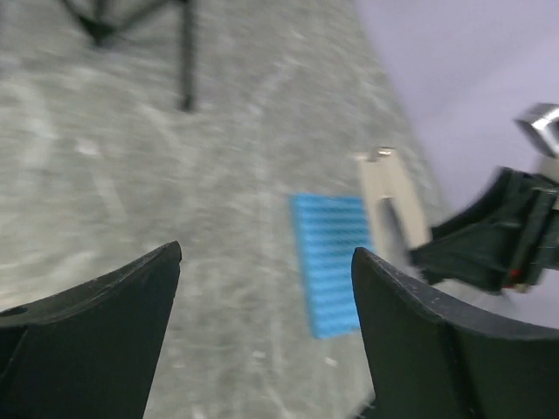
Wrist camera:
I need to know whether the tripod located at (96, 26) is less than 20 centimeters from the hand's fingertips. no
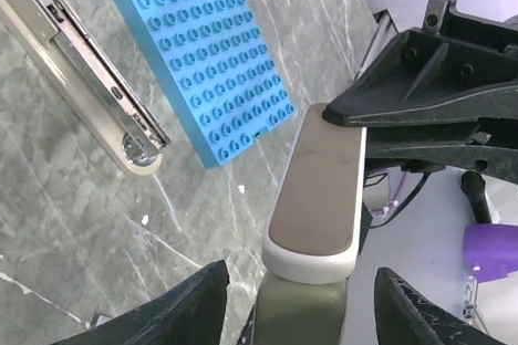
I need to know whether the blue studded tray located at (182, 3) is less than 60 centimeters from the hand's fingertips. yes
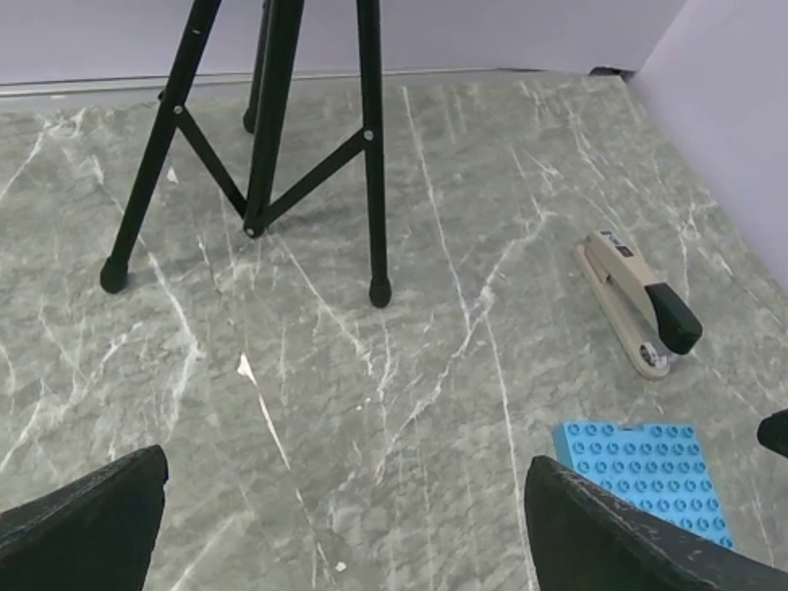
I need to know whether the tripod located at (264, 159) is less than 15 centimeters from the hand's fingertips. no
